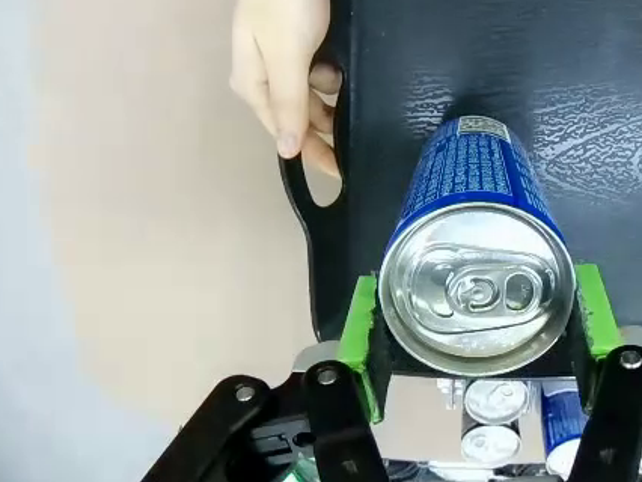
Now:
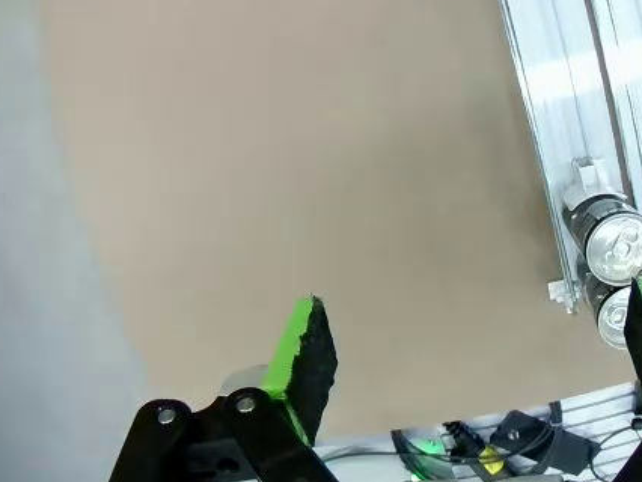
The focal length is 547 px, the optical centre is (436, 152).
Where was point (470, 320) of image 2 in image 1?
hidden
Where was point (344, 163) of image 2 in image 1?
[285, 239]
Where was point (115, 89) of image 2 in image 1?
[91, 100]
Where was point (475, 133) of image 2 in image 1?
hidden
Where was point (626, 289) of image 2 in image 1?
[488, 438]
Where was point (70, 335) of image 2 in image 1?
[4, 230]
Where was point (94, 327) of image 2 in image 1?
[28, 229]
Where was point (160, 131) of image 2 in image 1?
[125, 155]
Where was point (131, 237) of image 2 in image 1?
[82, 233]
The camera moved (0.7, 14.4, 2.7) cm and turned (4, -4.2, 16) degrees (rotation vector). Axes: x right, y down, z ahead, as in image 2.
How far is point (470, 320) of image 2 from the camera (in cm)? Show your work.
Match in image 1: hidden, so can't triangulate
Depth ≈ 50.7 cm
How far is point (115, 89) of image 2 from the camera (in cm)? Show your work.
Match in image 1: (91, 100)
Lens distortion: too large to triangulate
Depth ≈ 50.0 cm
